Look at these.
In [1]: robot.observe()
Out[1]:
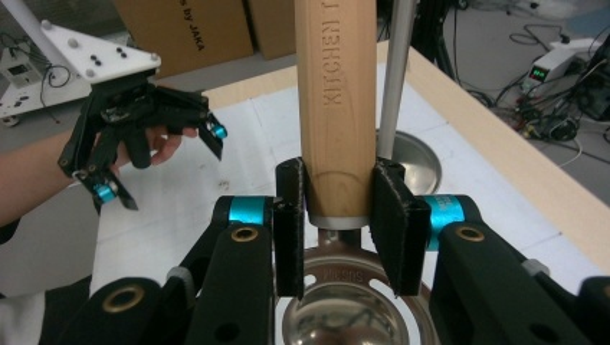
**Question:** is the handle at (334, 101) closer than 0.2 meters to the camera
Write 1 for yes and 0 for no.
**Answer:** 1

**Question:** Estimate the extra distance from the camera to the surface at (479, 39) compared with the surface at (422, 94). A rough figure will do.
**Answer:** Around 1.26 meters

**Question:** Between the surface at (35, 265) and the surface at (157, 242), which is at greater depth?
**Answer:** The surface at (35, 265)

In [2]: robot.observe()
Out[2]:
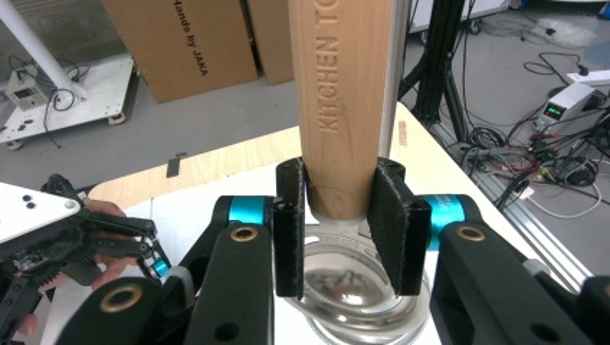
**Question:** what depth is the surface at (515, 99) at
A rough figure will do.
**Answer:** Around 1.52 meters

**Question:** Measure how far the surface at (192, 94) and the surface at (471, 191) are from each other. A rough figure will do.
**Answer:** Around 1.75 meters

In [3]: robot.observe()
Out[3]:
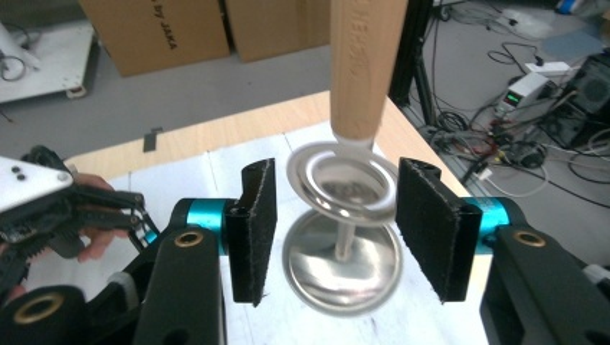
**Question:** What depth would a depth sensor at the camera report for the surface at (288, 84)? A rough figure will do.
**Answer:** Around 1.67 meters

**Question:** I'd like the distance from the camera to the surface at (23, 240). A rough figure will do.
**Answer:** Around 0.25 meters

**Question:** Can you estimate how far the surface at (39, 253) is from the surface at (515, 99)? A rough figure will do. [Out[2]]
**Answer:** Around 1.82 meters

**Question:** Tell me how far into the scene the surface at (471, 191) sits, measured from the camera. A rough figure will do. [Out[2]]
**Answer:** Around 0.45 meters

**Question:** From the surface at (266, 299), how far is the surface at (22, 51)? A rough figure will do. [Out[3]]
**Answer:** Around 2.11 meters

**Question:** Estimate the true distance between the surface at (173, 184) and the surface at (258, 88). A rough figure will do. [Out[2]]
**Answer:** Around 1.42 meters

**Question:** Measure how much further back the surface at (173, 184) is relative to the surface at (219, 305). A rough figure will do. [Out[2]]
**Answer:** Around 0.48 meters

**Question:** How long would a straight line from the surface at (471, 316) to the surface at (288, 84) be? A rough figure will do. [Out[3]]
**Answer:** Around 1.50 meters

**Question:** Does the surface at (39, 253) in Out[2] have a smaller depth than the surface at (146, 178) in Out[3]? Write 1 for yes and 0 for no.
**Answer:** 1

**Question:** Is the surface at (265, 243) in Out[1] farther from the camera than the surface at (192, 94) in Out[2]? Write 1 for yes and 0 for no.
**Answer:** 0

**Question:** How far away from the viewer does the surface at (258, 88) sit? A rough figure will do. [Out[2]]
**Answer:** Around 1.85 meters

